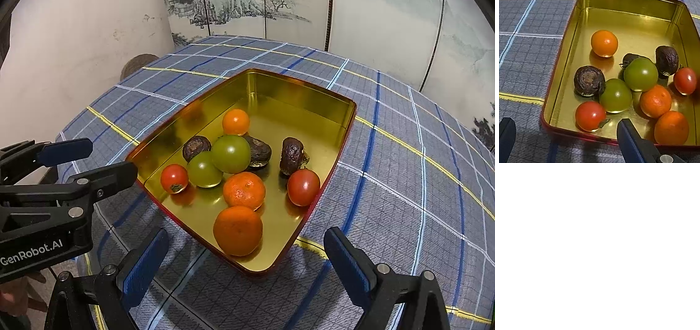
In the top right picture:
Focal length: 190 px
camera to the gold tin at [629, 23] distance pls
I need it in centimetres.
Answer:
30 centimetres.
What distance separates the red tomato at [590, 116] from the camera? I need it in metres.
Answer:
0.18 metres.
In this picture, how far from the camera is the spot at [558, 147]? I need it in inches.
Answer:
7 inches.
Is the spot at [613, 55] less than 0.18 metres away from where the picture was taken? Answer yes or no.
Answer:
No.
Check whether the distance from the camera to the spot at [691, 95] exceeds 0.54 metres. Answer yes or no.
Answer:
No.
